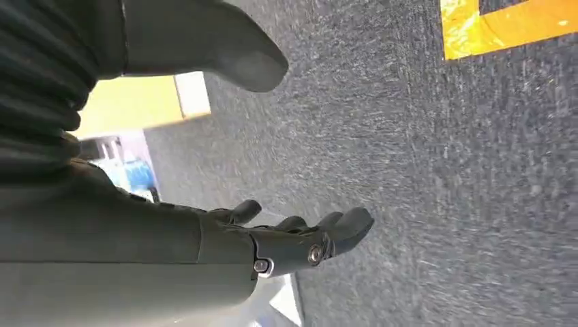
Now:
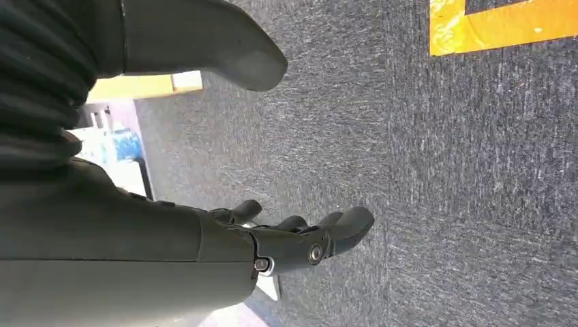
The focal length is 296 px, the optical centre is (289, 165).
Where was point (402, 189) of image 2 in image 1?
[427, 200]
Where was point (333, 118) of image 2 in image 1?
[348, 132]
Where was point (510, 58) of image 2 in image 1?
[534, 55]
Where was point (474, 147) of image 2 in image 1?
[503, 150]
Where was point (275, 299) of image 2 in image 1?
[299, 324]
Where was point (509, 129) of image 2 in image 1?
[541, 128]
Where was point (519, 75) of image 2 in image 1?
[547, 71]
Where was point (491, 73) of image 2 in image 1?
[515, 72]
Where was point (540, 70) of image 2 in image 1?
[570, 64]
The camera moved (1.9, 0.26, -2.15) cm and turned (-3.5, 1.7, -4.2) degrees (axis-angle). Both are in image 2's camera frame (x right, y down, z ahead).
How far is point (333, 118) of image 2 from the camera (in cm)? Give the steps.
Match in image 1: (348, 132)
Lens distortion: small
Without the rotation = (348, 132) rotated by (3.5, -1.7, 4.2) degrees = (342, 118)
Parallax in x = 342 − 333 = 9 px, too small to triangulate
Depth ≈ 77.6 cm
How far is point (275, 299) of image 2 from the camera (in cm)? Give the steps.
Match in image 1: (299, 324)
Lens distortion: small
Without the rotation = (299, 324) rotated by (3.5, -1.7, 4.2) degrees = (279, 301)
Parallax in x = 279 − 275 = 4 px, too small to triangulate
Depth ≈ 127.6 cm
